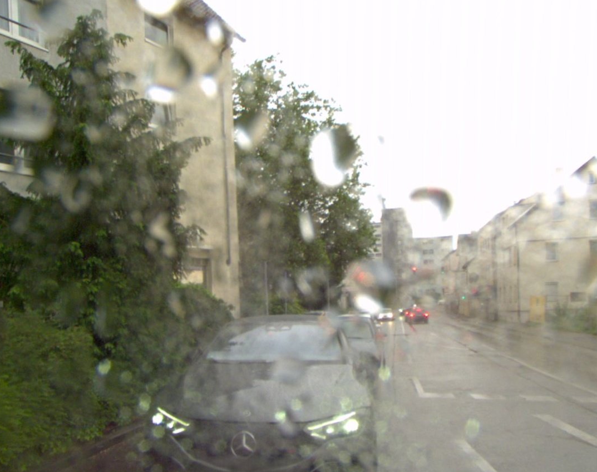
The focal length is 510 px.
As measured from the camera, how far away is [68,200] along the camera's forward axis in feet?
20.5

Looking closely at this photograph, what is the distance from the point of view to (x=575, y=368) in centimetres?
3767

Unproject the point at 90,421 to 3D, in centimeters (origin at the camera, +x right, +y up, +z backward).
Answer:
(-245, -215, -545)

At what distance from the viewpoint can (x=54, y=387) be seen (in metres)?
4.77

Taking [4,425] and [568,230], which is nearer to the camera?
[4,425]

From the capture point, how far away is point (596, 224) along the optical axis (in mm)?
38790

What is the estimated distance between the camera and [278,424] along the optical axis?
144 inches

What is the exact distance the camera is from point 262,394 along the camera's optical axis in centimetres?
416

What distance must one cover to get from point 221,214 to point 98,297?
39.5 feet

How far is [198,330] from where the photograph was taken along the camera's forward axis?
33.4ft

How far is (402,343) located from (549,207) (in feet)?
71.0

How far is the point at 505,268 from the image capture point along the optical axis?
150 ft

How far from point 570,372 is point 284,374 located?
3911cm

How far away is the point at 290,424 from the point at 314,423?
0.18 meters

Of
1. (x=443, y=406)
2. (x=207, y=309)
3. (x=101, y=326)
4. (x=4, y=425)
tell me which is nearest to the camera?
(x=4, y=425)

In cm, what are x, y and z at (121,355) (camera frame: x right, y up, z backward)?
(-242, -161, -649)

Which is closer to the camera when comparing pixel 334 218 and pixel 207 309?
pixel 207 309

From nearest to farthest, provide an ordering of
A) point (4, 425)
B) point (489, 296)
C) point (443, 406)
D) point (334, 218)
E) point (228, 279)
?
point (4, 425) → point (443, 406) → point (228, 279) → point (334, 218) → point (489, 296)

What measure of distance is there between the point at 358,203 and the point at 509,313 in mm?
21304

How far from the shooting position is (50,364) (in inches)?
201

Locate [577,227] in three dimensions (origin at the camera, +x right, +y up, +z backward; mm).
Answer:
(19497, 218, -38969)

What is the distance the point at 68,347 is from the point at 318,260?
68.7 ft

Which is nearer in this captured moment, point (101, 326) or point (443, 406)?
point (101, 326)
